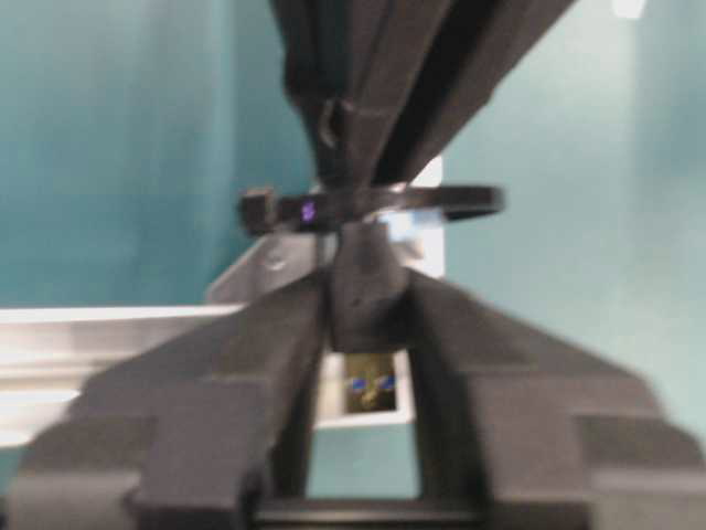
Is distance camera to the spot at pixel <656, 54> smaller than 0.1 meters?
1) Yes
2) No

2

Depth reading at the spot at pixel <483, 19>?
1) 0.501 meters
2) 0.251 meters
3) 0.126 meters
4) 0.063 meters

3

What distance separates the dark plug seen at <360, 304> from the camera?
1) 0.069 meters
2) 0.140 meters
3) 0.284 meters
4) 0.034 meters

2

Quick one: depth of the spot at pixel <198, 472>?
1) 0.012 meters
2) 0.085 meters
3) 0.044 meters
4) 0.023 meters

2

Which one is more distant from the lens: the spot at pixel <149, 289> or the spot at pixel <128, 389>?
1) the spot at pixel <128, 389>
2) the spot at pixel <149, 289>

2

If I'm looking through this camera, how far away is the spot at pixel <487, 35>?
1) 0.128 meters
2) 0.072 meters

1

